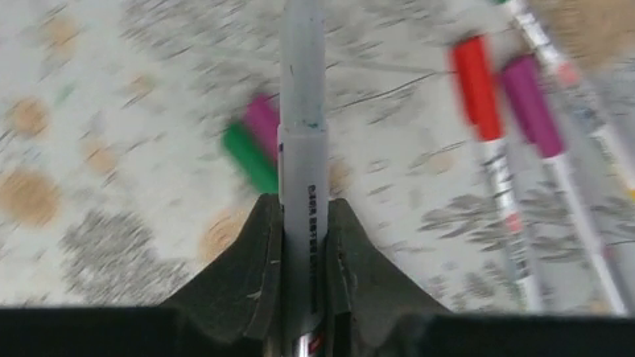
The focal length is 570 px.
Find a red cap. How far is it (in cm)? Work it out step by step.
Location: (466, 54)
Opposite edges: (464, 38), (492, 140)
Apparent span = sqrt((492 - 464)**2 + (140 - 38)**2) = 106 px
Physical span ~ 4.3 cm
Distance = focal length * physical span / apparent span = 570 * 4.3 / 106 = 23.1 cm
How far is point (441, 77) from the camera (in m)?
0.23
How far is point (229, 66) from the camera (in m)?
0.24
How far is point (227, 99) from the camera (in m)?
0.25
